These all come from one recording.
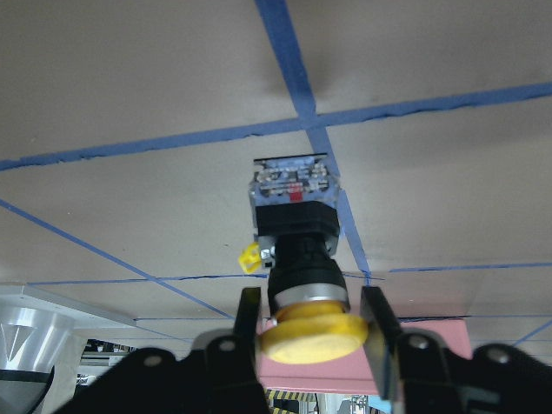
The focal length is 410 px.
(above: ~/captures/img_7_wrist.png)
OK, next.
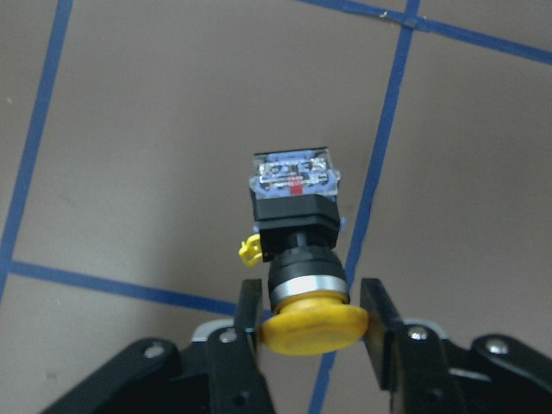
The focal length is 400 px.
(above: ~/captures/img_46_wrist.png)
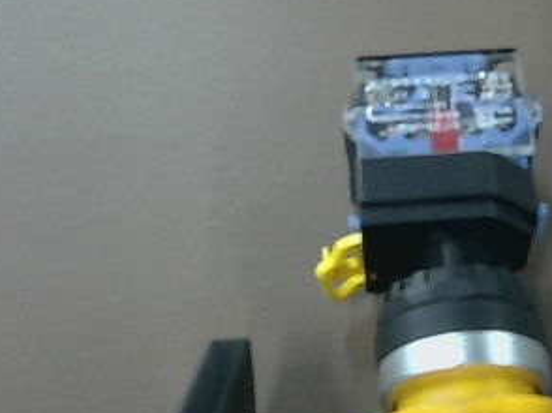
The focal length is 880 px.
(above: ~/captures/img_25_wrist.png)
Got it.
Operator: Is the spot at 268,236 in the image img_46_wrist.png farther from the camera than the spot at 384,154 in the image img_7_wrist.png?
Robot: No
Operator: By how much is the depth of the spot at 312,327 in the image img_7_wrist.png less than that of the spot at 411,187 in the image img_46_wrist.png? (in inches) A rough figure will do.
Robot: 6
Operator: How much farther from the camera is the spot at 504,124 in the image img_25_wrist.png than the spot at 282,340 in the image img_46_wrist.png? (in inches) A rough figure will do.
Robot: 1
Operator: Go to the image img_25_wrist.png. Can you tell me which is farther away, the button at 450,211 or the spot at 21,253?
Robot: spot at 21,253
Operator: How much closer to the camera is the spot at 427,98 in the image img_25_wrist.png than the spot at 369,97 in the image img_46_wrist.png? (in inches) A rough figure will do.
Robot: 5
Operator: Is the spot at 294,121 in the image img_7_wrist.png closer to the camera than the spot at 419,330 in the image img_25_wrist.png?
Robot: No
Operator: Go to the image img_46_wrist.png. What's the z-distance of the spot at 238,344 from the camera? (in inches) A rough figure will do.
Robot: 4
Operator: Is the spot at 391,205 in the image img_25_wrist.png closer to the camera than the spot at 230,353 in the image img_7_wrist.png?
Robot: No
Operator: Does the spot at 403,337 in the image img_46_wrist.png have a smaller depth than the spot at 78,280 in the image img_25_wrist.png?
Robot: Yes
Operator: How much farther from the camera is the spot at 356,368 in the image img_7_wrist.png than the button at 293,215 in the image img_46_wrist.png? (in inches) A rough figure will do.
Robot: 17
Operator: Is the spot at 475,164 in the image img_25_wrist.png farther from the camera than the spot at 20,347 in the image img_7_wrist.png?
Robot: No
